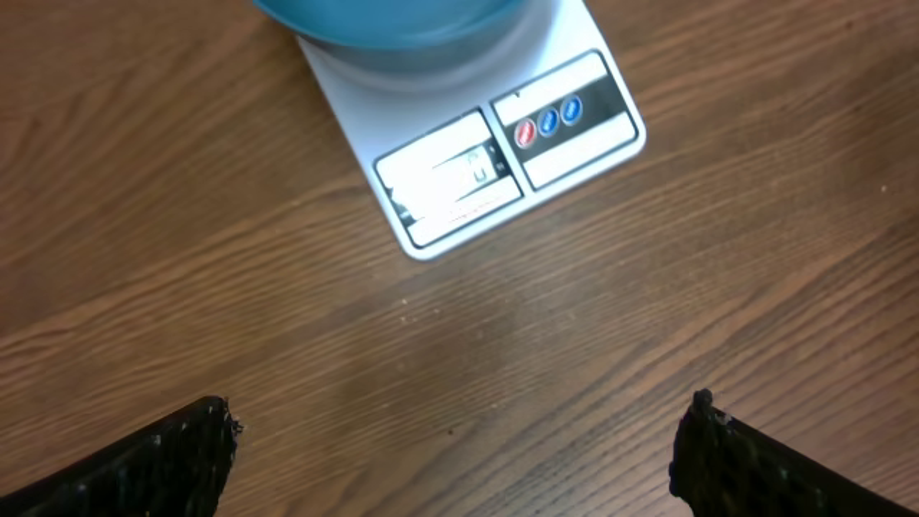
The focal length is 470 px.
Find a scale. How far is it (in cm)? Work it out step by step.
Location: (483, 135)
Edge pixels: (354, 154), (600, 31)
Apparent span = √((600 − 354)² + (154 − 31)²) = 275 px
Physical span ≈ 15.3 cm
Distance = focal length × physical span ÷ apparent span = 470 × 15.3 ÷ 275 = 26.1 cm
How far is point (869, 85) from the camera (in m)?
0.274
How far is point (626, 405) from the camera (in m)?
0.269
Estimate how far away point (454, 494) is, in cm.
27.0
